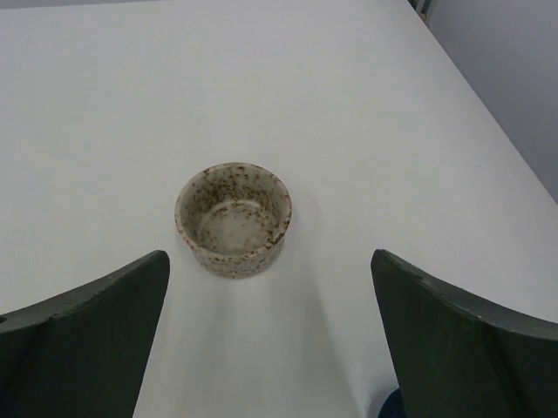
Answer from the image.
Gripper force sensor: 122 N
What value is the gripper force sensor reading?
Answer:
The gripper force sensor reads 122 N.
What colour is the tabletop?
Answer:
The tabletop is white.
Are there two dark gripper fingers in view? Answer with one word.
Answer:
Yes
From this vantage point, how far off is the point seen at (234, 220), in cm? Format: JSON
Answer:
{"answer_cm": 24.6}
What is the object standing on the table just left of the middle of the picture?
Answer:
It is a small speckled cup.
